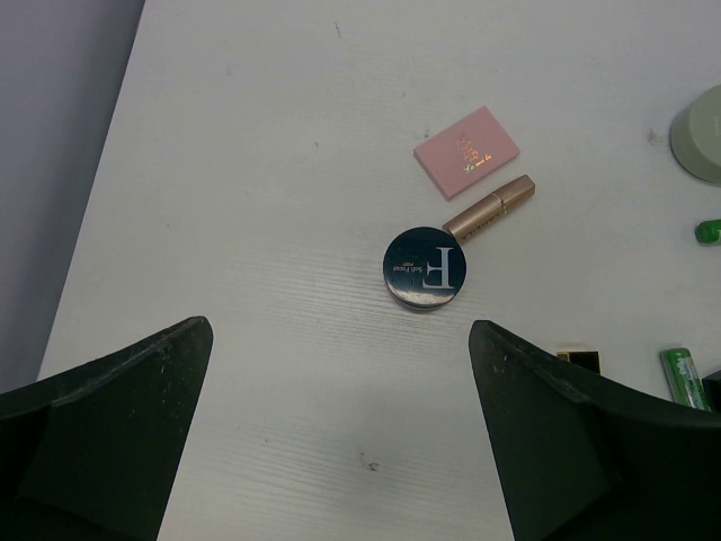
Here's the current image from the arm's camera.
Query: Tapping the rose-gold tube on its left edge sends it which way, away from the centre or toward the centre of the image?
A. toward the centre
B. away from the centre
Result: B.
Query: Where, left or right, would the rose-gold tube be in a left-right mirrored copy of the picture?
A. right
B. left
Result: B.
